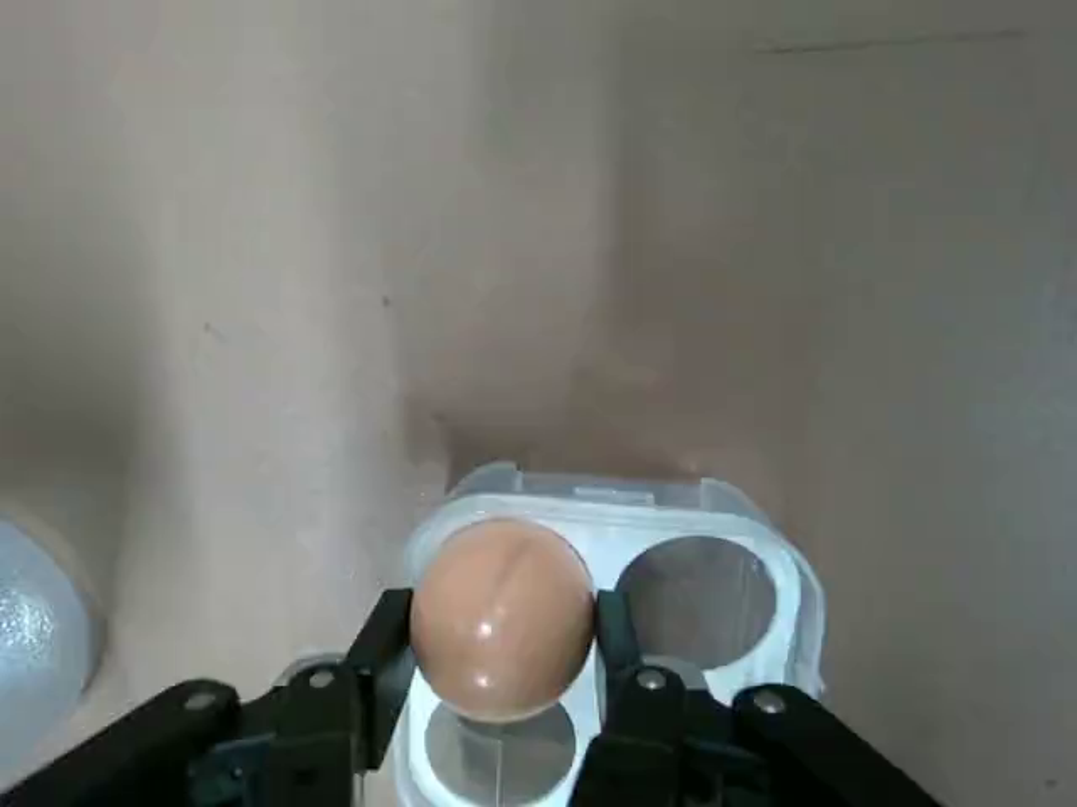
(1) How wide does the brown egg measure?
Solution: 3.8cm
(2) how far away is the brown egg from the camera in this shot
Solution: 12.9cm
